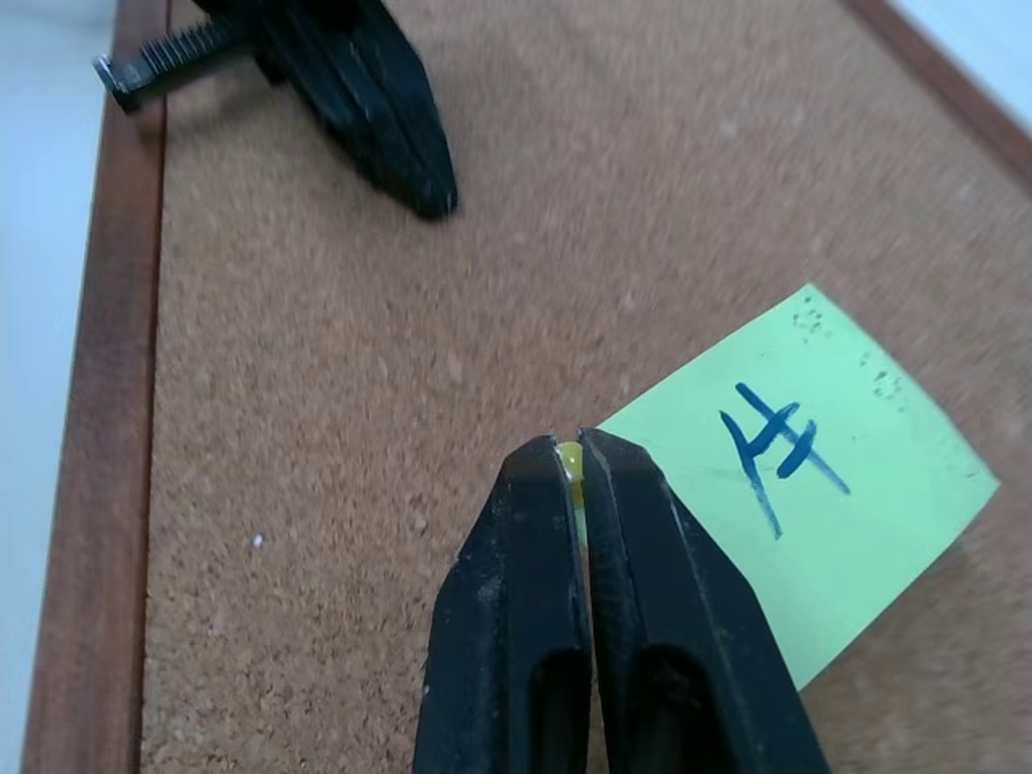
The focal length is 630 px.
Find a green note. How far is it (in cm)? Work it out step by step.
Position in the image: (850, 507)
Endpoints: (718, 345), (902, 590)
Span in pixels = sqrt((902 - 718)^2 + (590 - 345)^2) = 306 px
Actual span: about 5.7 cm
Depth = focal length * actual span / span in pixels = 630 * 5.7 / 306 = 11.7 cm
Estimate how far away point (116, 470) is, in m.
0.137
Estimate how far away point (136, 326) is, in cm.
15.6
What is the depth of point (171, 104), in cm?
20.4
